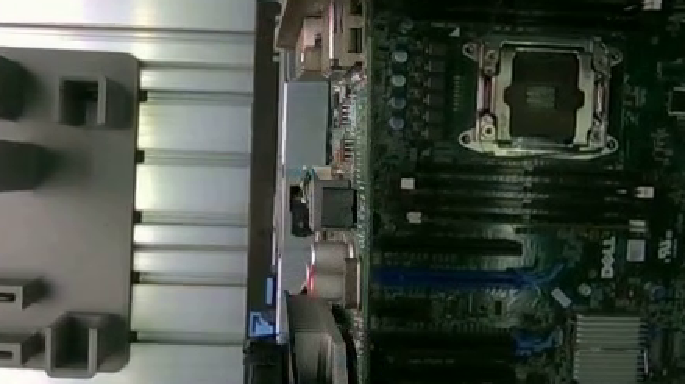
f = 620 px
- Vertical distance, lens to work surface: 0.399 m
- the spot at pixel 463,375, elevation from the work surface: 0.016 m
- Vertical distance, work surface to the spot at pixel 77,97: 0.030 m
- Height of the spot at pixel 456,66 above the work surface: 0.016 m
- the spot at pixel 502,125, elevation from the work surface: 0.020 m
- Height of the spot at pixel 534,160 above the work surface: 0.016 m
